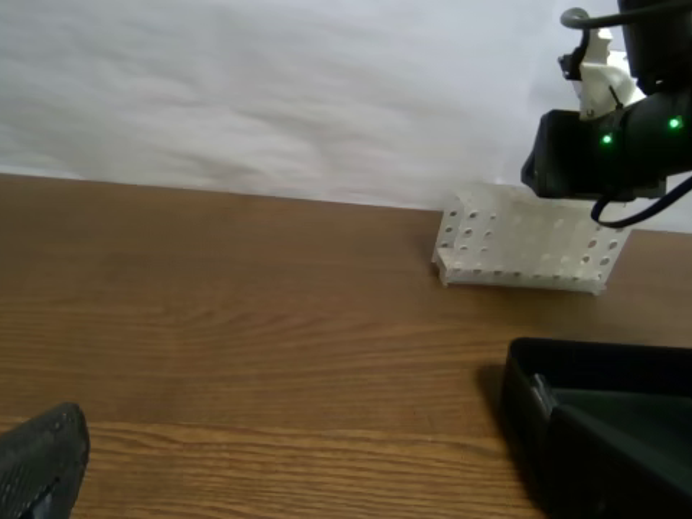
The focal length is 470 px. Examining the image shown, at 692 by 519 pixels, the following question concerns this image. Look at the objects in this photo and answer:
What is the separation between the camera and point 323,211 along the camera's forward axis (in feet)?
2.004

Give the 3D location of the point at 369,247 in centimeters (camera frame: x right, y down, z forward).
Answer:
(2.6, -1.4, 54.3)

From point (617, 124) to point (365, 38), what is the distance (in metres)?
0.313

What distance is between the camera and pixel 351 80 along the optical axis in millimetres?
567

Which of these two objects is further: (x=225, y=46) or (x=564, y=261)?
(x=225, y=46)

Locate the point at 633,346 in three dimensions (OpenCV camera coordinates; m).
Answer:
(0.215, 0.066, 0.364)

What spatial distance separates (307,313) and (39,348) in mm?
213

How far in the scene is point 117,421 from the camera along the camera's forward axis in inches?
11.34

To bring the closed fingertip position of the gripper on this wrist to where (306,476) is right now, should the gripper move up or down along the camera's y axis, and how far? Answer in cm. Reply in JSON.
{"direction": "down", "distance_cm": 9.3}

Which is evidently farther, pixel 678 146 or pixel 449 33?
pixel 449 33

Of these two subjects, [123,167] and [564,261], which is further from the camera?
[123,167]

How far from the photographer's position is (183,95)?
0.560 m

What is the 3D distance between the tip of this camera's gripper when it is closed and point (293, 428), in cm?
22.4

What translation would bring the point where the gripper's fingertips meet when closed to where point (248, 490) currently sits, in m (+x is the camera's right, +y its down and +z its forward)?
(-0.049, 0.097, 0.166)

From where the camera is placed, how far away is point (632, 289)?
0.543 meters

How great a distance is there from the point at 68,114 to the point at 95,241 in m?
0.205

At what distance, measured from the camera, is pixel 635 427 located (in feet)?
1.158

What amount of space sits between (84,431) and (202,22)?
1.765 ft

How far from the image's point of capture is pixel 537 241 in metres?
0.482

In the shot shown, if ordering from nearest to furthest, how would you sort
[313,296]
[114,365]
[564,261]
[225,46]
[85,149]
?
[114,365] < [313,296] < [564,261] < [225,46] < [85,149]

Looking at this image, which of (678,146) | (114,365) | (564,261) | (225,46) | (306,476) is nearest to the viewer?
(306,476)

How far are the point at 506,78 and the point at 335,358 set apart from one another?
41.8 cm

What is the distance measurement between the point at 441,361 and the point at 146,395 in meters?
0.228

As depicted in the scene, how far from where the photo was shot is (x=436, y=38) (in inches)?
21.69

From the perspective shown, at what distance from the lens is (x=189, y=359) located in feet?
1.132

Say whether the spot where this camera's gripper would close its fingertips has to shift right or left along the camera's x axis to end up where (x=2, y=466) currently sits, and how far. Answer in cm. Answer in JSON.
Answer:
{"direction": "left", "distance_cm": 4.6}

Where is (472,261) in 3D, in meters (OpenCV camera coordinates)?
(0.128, 0.002, 0.487)
